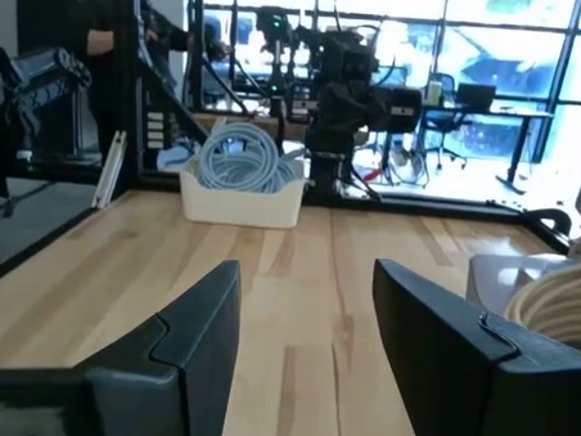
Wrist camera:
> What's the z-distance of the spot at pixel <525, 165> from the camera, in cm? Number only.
430.7
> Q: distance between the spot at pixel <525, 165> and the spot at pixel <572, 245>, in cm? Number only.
437.8
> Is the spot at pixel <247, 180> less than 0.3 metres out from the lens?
No.
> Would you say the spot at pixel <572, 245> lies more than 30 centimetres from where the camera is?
Yes.
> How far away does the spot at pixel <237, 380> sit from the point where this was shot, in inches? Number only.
13.4
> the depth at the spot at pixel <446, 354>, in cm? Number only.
7.7
